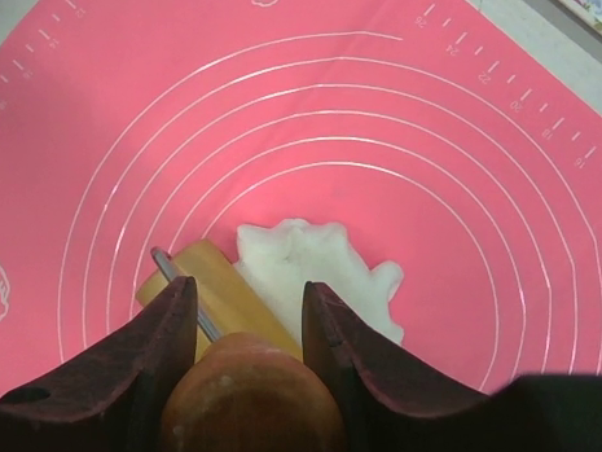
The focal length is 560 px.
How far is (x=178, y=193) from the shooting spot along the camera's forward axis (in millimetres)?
260

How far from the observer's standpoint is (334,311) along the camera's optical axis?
0.386 ft

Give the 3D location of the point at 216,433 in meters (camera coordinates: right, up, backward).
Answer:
(-0.012, -0.029, -0.078)

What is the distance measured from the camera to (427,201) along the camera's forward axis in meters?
0.260

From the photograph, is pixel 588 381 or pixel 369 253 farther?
pixel 369 253

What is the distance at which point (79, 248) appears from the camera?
0.855ft

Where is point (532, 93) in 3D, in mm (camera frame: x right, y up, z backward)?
(103, 59, -258)

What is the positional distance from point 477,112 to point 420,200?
47mm

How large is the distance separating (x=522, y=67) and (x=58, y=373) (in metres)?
0.240

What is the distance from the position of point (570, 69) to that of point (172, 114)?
0.181 m

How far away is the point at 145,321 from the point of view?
4.26 inches

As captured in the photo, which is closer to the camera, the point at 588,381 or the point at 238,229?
the point at 588,381

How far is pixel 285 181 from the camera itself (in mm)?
260

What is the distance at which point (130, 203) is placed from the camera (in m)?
0.260

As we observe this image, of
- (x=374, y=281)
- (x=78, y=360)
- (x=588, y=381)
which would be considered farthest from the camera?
(x=374, y=281)

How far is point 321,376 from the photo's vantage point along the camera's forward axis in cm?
11.3

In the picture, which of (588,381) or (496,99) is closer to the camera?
(588,381)

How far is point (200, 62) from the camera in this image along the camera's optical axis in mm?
258

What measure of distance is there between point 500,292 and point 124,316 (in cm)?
17.4

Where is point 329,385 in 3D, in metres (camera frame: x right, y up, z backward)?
(0.005, -0.029, -0.104)

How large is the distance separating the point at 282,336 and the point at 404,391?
16.3cm

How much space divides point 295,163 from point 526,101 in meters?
0.107

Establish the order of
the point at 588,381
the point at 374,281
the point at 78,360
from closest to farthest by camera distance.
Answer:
the point at 588,381 < the point at 78,360 < the point at 374,281
